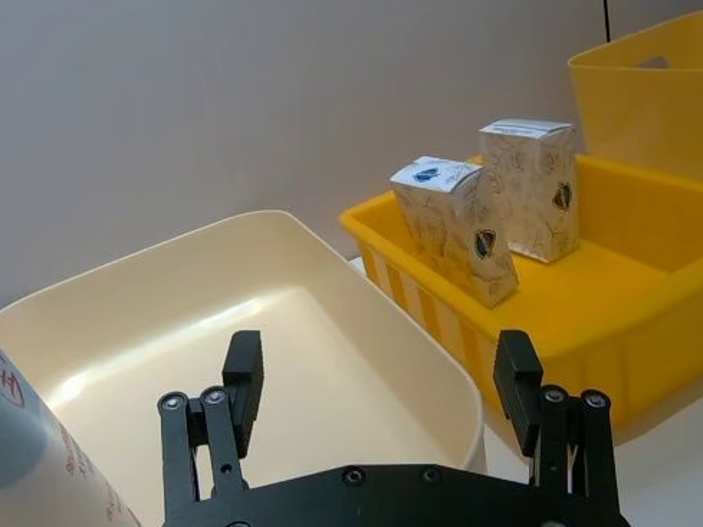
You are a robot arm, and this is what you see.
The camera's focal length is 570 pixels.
Prompt: Which object, the spot at pixel column 430, row 486 or the spot at pixel column 92, row 214, has more distance to the camera?
Response: the spot at pixel column 92, row 214

Prompt: farther from camera: the spot at pixel column 282, row 269 than the spot at pixel column 220, row 381?
Response: yes

Prompt: How far does the camera sit from the spot at pixel column 588, row 279 (millimeters)? No need to be exact. Say it as you would aloud.
Response: three hundred ninety-six millimetres

Prompt: How far away from the viewer does the spot at pixel column 150, row 496 sit (millimeters)? No need to be exact. Say it as you would aloud.
Response: three hundred thirty-two millimetres

Prompt: Compute the depth of the spot at pixel column 299, row 236 in camera coordinates. Give it in millimeters. No need to be exact. Say it as you would aloud.
Response: four hundred thirty-six millimetres

